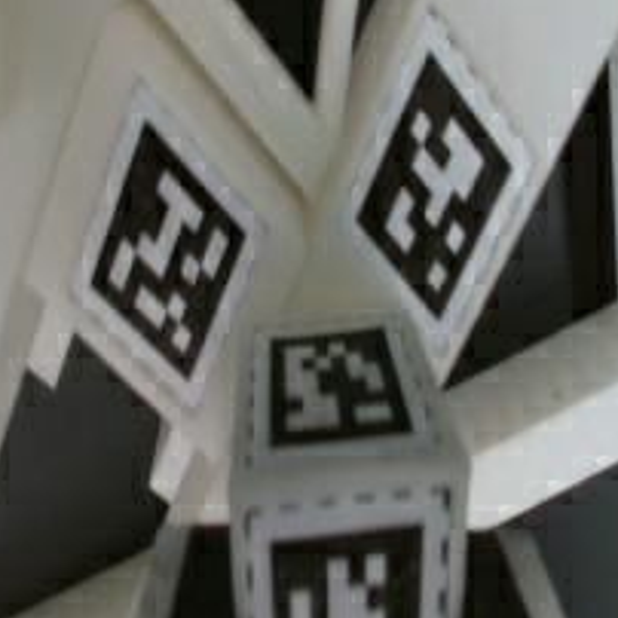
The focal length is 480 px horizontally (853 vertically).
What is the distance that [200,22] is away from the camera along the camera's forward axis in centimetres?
8.8

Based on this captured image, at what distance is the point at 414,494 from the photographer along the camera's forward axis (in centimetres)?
6.3

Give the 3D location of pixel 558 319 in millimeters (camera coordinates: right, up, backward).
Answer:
(104, -2, -202)

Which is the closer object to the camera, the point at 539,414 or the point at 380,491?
the point at 380,491

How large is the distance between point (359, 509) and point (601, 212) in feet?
0.57

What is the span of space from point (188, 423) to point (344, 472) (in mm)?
47

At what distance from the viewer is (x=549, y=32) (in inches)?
3.44

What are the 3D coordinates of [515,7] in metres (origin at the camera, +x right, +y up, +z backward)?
(0.037, 0.030, -0.086)

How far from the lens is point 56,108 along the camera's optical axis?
8.5 centimetres

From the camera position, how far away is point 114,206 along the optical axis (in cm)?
8.9

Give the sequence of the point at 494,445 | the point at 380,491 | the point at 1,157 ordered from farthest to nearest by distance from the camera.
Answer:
the point at 494,445 > the point at 1,157 > the point at 380,491

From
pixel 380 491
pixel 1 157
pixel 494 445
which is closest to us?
pixel 380 491

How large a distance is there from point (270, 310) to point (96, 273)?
0.03 metres

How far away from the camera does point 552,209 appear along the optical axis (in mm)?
192

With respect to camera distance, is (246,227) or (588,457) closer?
(246,227)

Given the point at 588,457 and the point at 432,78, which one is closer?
the point at 432,78

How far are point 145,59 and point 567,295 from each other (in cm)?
17.9

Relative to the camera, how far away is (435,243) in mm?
95

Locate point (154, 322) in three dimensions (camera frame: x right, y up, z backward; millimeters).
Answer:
(-30, -2, -94)

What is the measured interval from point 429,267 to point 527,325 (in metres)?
0.13

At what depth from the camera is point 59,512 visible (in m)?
0.21

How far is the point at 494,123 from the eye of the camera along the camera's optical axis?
9.0 cm
